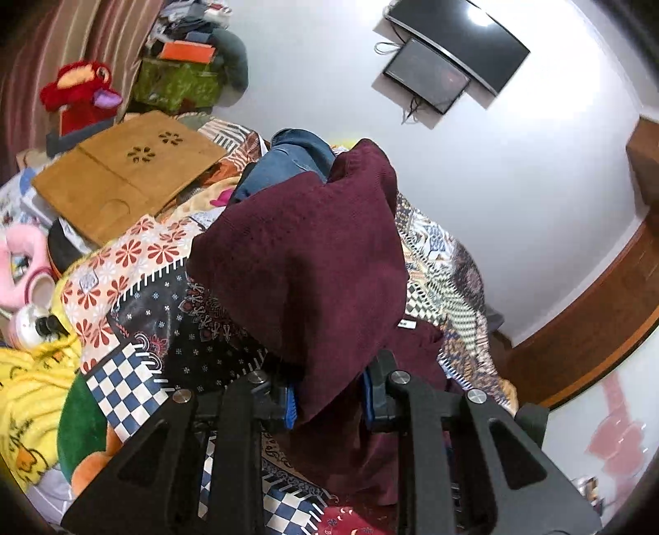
- What is the direct line distance between the wall at (514, 173) and the green box at (177, 82)? Answer in a sentence.
- I get 1936 millimetres.
- Find the distance between the surface at (174, 153) and the surface at (531, 251). Answer in a sentence.
- They're about 2060 millimetres apart.
- What's the camera's distance to the wall at (514, 173)? Answer in a sentence.
- I'd say 1151 millimetres.
- Estimate the true distance between the surface at (244, 117) and the surface at (139, 411). Tell me briefly.
- Roughly 1649 millimetres in a straight line.
- Distance between the surface at (222, 375) and the surface at (267, 401) please
Answer in a sentence.
- I'd say 182 millimetres.
- closer to camera: the green box at (177, 82) or the surface at (267, 401)? Tell me briefly.
- Looks like the surface at (267, 401).
- Which one is more in the foreground, the surface at (244, 117) or the surface at (174, 153)? Answer in a sentence.
- The surface at (174, 153) is closest.
